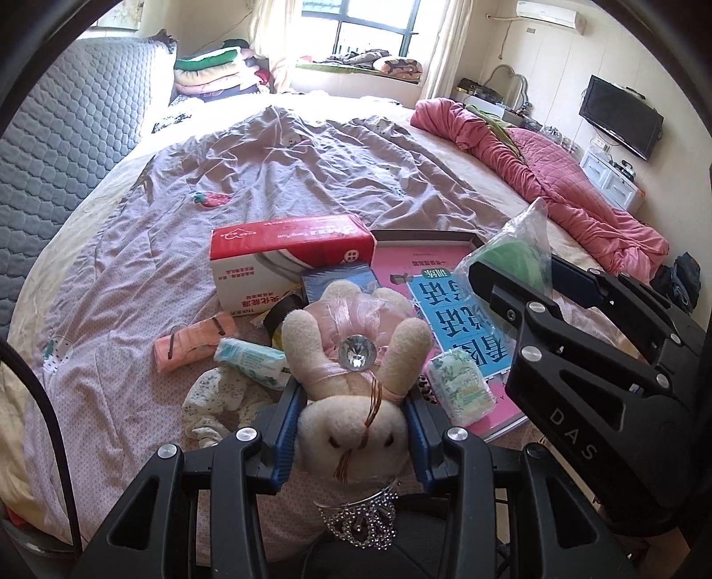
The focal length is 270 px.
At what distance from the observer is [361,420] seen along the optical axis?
0.089 m

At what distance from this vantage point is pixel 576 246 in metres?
0.614

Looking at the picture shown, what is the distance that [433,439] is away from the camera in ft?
0.252

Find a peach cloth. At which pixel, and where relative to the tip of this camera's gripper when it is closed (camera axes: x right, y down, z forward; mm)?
[196,340], offset (-157, -6, 111)

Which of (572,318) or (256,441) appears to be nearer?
(256,441)

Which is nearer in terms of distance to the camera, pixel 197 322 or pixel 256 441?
pixel 256 441

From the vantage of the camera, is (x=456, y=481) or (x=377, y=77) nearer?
(x=456, y=481)

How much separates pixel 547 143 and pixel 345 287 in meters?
1.357

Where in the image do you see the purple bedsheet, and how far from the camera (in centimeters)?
(289, 178), 49.9 centimeters

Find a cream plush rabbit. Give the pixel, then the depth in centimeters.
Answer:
(356, 364), 10.7 centimeters

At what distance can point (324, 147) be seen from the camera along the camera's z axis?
0.650 metres

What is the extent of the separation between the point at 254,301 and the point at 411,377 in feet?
0.754

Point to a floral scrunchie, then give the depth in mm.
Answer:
(218, 401), 197 mm

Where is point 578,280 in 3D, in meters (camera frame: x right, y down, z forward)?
(0.122, -0.017, 0.110)

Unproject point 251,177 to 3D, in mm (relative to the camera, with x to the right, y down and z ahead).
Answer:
(-215, -284, 499)

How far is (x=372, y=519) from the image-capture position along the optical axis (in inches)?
3.73

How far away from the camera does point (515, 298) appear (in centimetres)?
10.2

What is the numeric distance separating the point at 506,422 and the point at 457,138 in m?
1.119

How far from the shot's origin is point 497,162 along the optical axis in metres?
0.810

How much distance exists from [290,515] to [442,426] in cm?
19.2

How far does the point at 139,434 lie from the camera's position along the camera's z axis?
0.181m
